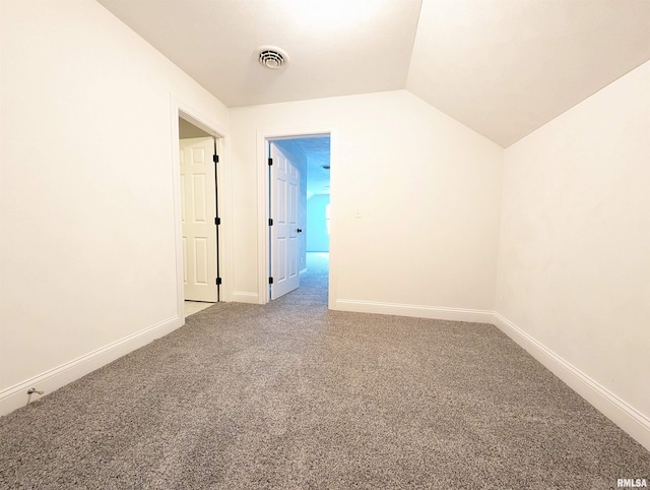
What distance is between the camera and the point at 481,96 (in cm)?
194

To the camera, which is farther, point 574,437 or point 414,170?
point 414,170

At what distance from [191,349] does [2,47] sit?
1.97 m

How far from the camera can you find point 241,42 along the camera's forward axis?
186cm

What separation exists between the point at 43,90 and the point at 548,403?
3.27 meters

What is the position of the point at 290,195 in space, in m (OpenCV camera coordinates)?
(-0.50, -0.72, 3.48)

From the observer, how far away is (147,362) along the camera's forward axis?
167cm

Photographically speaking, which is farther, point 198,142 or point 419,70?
point 198,142

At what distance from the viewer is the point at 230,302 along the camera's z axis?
3.02 m

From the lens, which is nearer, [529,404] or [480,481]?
[480,481]

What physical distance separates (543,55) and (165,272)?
3.11 metres

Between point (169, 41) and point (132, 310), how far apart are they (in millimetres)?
2127

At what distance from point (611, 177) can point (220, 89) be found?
318cm

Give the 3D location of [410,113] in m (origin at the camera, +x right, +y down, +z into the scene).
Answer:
(0.90, -1.38, 2.47)

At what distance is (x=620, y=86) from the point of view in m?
1.24

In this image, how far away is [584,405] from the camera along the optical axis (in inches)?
51.1

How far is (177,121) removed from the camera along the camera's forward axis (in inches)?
84.5

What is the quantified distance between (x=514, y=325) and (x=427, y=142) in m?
1.91

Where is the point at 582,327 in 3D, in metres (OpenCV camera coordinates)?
(1.53, 0.49, 1.41)

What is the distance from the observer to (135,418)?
1164 mm

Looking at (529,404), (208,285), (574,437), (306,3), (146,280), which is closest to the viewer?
(574,437)

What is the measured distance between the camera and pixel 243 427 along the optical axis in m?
1.11

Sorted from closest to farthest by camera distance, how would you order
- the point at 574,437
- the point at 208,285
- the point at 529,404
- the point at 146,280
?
the point at 574,437
the point at 529,404
the point at 146,280
the point at 208,285
